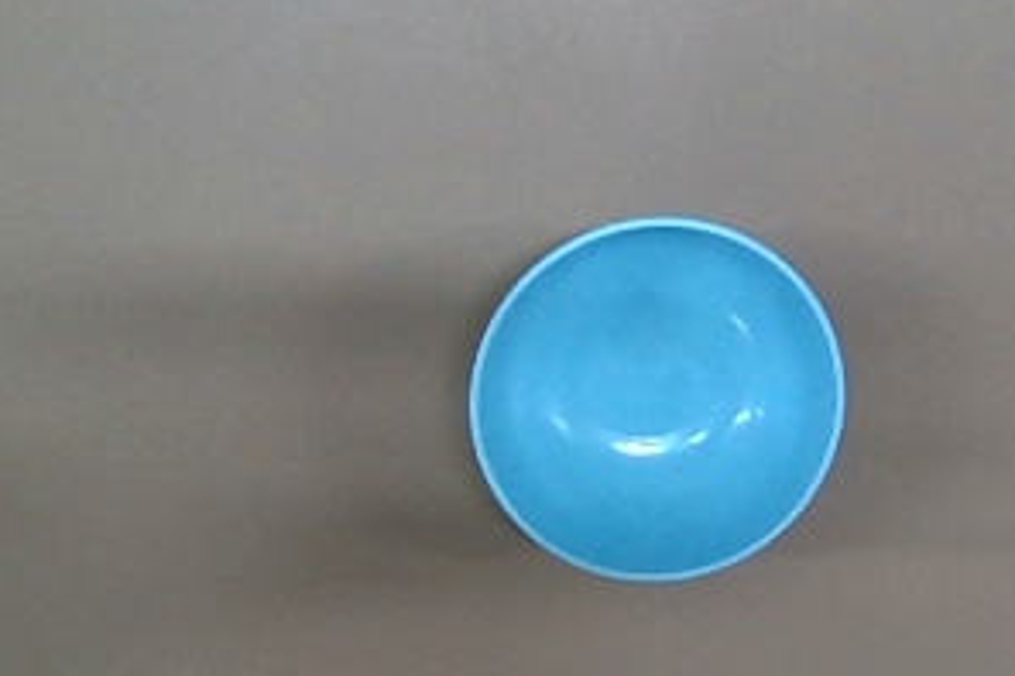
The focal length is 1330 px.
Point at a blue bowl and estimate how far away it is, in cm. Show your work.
Location: (656, 403)
Edge pixels: (471, 399), (845, 399)
Span in the image = 845 - 471 = 374 px
Real span ≈ 13.7 cm
Depth = focal length * real span / span in the image = 1330 * 13.7 / 374 = 48.7 cm
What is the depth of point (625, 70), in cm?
49.3
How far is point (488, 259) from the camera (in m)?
0.508
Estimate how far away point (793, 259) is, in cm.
51.6
